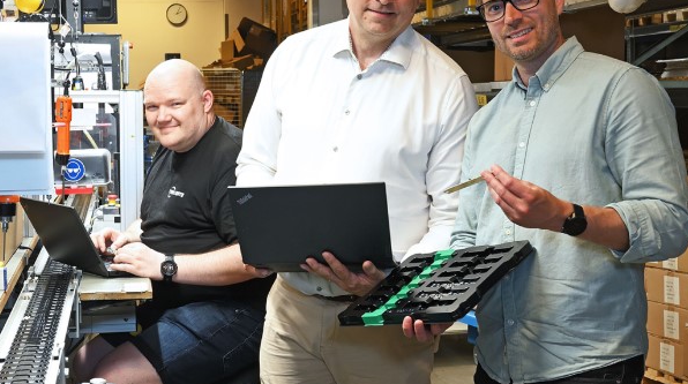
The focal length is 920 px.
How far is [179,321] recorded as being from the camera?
115 inches

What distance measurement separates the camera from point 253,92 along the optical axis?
809 centimetres

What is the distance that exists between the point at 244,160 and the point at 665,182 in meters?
1.18

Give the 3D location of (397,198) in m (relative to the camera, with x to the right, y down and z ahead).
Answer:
(0.13, 0.02, 2.25)

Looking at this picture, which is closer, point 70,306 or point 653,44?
point 70,306

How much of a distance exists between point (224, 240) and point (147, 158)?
397 cm

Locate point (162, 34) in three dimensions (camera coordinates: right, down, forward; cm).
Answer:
(-240, -209, 1218)

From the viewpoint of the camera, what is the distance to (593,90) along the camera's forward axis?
71.2 inches

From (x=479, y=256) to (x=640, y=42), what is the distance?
152 inches

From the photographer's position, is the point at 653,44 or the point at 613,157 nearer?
the point at 613,157

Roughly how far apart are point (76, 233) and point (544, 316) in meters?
1.61

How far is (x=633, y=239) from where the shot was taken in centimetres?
169

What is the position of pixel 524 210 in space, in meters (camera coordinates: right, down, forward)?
(0.32, 0.03, 1.65)

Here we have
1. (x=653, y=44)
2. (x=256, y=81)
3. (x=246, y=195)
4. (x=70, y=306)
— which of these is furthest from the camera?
(x=256, y=81)

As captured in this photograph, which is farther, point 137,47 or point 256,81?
point 137,47

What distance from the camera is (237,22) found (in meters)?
11.9

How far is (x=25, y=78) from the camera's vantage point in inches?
61.7

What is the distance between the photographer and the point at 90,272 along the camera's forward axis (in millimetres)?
3229

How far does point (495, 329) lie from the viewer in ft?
6.37

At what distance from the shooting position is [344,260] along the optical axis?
2091 millimetres

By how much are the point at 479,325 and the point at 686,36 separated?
3.69 meters

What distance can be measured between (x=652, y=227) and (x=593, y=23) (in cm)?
232

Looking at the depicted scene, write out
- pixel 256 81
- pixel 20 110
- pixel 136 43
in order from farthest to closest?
pixel 136 43 > pixel 256 81 > pixel 20 110
